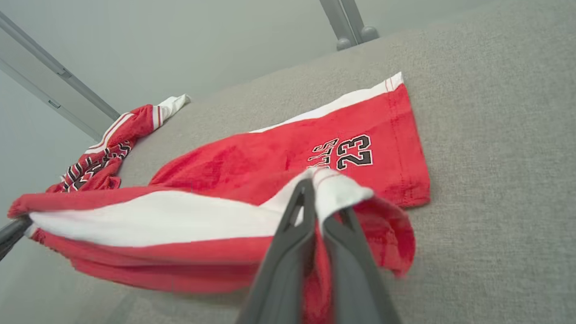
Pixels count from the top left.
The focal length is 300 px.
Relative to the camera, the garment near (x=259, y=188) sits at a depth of 10.9 inches.
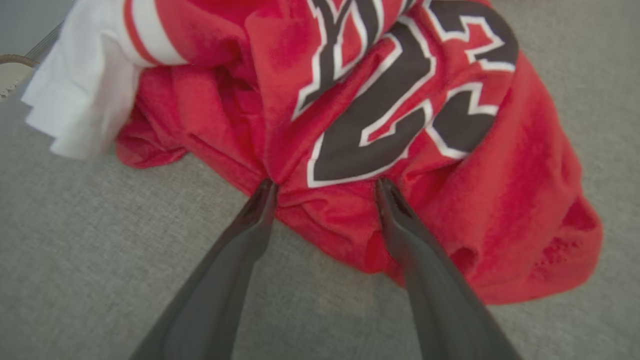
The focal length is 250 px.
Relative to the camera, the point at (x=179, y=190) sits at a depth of 3.6 inches.
